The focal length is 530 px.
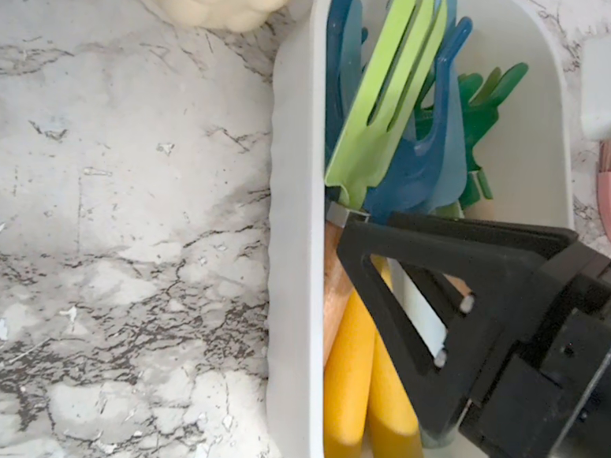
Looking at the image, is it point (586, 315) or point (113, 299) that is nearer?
point (586, 315)

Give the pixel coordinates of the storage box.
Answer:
(292, 240)

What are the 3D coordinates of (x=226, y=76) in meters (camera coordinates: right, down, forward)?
(-0.039, -0.071, 0.259)

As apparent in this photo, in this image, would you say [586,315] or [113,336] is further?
[113,336]

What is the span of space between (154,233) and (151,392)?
0.212 feet

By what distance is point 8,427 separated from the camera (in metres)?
0.206

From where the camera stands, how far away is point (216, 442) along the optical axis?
249 millimetres

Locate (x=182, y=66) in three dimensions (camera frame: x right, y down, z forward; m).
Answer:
(-0.058, -0.072, 0.247)

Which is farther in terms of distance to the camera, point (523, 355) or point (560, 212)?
point (560, 212)

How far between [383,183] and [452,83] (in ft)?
0.170

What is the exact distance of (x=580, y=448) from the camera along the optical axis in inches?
5.88

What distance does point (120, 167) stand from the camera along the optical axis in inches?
9.10

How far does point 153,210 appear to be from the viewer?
0.238 metres

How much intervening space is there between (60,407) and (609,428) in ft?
0.635

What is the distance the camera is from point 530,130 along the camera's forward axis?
30.2cm

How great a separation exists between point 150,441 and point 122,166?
0.367 ft

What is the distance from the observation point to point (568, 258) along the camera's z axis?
0.558 feet

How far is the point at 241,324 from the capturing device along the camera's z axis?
258 mm
